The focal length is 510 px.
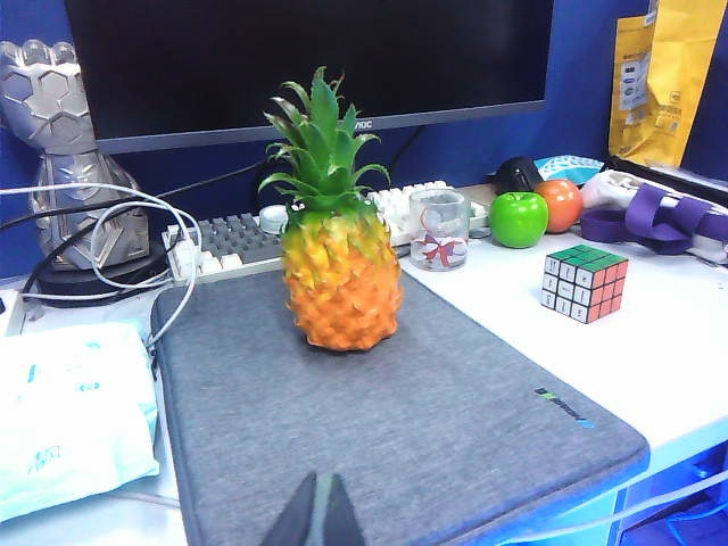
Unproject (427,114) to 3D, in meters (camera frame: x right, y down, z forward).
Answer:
(0.073, -0.219, 0.705)

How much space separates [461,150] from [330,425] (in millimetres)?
654

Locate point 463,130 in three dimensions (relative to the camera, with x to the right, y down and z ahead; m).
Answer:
(0.153, -0.247, 0.883)

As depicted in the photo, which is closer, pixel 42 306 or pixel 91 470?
pixel 91 470

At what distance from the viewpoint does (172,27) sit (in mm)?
540

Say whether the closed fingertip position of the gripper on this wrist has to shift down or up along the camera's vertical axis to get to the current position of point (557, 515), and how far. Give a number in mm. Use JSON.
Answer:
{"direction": "down", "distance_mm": 99}

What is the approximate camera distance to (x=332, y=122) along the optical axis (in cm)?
39.5

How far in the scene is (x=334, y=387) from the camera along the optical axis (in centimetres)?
39.6

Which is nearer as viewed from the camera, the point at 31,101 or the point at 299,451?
the point at 299,451

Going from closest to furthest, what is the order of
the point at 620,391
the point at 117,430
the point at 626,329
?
the point at 117,430 < the point at 620,391 < the point at 626,329

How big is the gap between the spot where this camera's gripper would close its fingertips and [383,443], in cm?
25.2

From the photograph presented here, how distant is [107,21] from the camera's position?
51.5cm

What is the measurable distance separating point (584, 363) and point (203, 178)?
1.817 ft

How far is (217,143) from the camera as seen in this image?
1.958 ft

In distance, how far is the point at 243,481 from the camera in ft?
1.008

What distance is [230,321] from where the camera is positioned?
50.5cm

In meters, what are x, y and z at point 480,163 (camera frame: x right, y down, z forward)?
(0.191, -0.199, 0.923)

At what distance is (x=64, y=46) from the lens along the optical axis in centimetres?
55.6

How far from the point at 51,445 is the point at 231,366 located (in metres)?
0.145

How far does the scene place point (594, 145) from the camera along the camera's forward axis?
1023 millimetres

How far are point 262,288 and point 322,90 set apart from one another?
252 millimetres

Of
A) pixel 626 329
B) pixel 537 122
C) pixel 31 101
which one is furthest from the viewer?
pixel 537 122

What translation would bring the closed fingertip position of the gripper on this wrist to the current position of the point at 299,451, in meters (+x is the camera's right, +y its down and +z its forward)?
(-0.038, 0.075, 0.236)

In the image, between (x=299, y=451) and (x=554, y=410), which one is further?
(x=554, y=410)

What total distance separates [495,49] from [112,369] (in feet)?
2.050

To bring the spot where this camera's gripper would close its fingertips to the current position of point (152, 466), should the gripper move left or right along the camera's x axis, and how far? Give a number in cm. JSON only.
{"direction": "left", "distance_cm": 12.6}

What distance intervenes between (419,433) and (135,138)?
0.439 m
